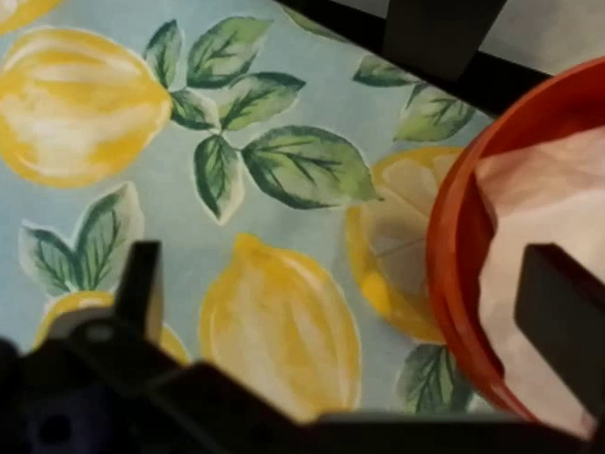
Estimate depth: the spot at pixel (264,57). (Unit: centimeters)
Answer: 28
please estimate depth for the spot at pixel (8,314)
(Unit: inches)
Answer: 11
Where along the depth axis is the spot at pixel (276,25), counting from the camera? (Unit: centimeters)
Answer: 28
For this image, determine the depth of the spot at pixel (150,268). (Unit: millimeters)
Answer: 138
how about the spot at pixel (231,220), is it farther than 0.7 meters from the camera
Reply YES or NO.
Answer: NO
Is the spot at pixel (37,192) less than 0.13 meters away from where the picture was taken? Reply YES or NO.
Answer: NO
